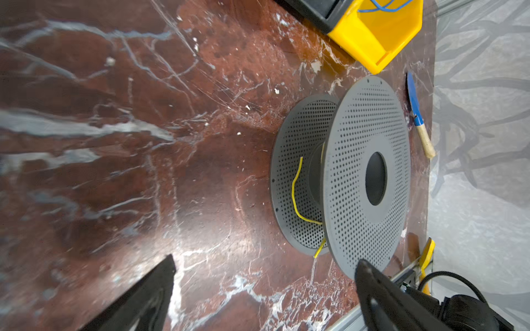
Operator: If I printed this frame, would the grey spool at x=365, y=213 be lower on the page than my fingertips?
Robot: no
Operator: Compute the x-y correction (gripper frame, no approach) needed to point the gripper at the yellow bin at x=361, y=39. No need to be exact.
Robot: 0.12 m to the right, then 0.11 m up
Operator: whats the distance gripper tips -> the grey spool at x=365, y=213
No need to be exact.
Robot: 0.14 m
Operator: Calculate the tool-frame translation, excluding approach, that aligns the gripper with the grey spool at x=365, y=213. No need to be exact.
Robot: 0.10 m to the right, then 0.04 m down
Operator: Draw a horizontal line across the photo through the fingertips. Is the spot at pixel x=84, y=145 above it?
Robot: yes
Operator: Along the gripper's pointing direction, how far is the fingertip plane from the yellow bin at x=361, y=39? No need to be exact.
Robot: 0.20 m
